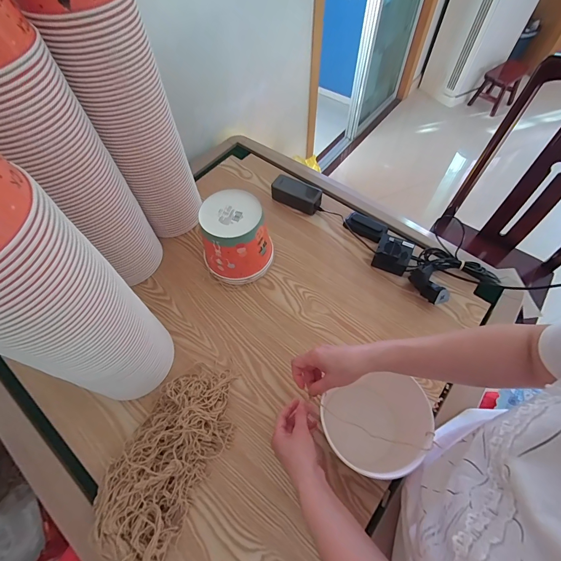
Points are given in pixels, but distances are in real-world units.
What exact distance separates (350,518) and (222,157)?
947mm

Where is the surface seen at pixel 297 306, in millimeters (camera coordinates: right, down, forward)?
(39, 59, 709)

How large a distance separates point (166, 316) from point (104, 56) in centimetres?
47.2

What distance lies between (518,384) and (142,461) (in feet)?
1.837

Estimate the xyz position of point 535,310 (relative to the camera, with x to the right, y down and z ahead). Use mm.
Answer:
(865, 101, 1075)

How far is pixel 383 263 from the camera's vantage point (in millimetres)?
734

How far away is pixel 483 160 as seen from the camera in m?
1.109

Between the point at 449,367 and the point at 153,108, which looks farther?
the point at 153,108

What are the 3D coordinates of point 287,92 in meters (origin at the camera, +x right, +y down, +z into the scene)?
(0.034, -0.925, 1.562)

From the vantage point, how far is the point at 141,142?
0.606m

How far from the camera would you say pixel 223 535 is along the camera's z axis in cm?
51.0

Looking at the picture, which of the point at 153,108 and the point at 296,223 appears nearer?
the point at 153,108

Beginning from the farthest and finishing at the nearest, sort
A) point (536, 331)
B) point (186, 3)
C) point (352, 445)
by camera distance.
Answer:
1. point (186, 3)
2. point (352, 445)
3. point (536, 331)

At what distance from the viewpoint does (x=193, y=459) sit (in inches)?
20.99

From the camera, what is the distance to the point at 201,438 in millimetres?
538

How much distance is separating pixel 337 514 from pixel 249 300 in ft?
1.417

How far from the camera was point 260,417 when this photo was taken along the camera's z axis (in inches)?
23.41

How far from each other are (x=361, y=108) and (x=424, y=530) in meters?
2.228

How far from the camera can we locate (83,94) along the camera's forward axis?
49.9 centimetres

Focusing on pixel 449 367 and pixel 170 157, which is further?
pixel 170 157

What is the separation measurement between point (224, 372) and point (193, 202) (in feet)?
1.401

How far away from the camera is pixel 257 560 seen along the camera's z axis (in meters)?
0.493

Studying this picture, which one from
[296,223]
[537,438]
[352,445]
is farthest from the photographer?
[296,223]
